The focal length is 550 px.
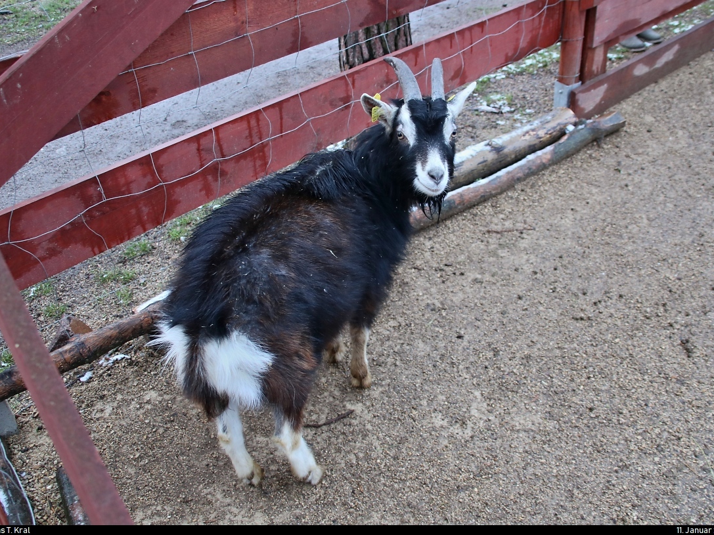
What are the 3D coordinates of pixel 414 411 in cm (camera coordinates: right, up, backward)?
(36, -90, -345)

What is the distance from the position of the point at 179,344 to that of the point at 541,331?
2.44m

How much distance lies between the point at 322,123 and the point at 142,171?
1.44 meters

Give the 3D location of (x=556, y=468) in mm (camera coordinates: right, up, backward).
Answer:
(1084, -1094, -3014)

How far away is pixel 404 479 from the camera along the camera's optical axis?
305 cm

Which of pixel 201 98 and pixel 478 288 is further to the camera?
pixel 201 98

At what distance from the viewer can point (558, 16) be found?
5.46 m

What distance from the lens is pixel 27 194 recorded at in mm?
5584

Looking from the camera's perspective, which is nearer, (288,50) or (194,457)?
(194,457)

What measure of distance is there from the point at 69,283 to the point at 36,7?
6.87m

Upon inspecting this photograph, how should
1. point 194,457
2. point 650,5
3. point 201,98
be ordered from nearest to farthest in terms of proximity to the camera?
point 194,457 → point 650,5 → point 201,98

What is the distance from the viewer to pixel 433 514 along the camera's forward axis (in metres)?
2.87

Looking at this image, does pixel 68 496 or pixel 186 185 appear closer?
pixel 68 496

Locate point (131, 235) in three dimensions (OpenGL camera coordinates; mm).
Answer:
(-1520, 212, -3724)

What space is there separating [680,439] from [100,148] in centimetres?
608

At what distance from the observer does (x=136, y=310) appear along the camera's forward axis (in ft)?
12.9

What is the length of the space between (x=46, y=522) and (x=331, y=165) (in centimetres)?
254

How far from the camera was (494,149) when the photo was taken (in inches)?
201

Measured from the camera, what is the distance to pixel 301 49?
4136 millimetres

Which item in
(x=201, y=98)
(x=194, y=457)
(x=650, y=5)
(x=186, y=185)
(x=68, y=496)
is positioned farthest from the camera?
(x=201, y=98)

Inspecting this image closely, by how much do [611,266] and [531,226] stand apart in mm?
749

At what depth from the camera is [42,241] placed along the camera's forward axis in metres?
3.36

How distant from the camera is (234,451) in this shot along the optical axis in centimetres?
296
